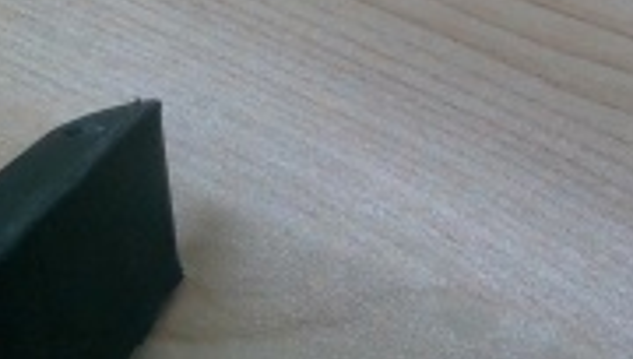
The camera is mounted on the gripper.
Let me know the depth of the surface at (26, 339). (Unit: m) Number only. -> 0.070
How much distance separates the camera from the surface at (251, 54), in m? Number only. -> 0.119
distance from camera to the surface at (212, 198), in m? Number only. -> 0.111
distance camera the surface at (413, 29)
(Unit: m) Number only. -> 0.116
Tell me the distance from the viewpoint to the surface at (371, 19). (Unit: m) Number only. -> 0.118
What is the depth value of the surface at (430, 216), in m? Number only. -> 0.104
